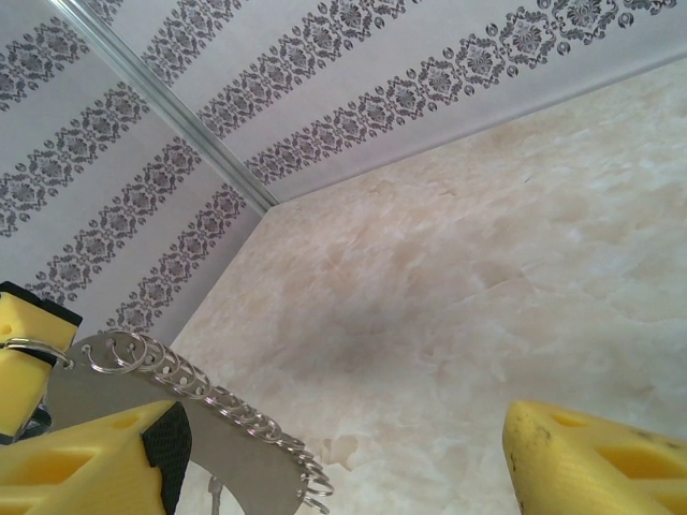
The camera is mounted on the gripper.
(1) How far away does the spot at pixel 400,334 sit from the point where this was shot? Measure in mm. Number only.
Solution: 390
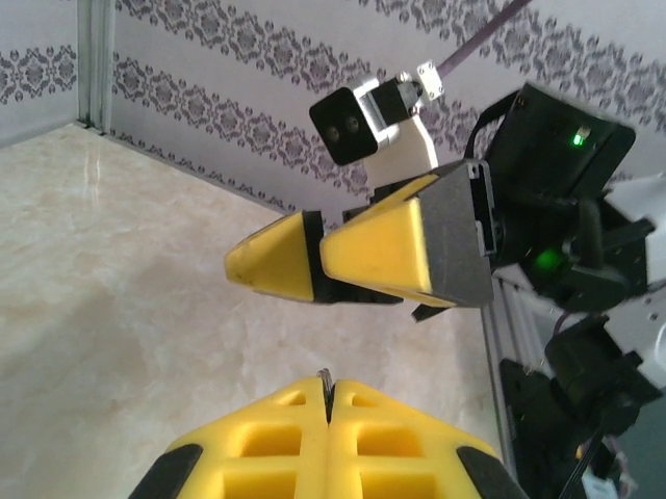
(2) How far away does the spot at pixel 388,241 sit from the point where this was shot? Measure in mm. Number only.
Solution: 146
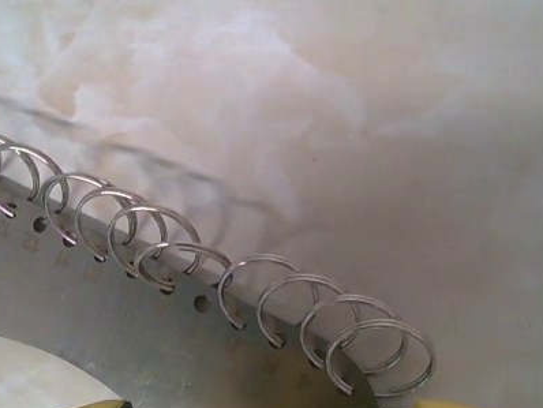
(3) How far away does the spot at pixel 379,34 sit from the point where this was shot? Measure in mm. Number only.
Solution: 133
